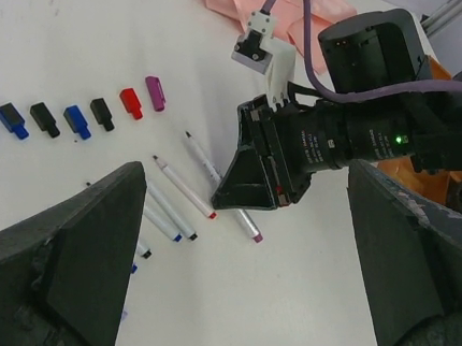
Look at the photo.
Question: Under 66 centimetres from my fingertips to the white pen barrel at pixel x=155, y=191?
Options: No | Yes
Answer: Yes

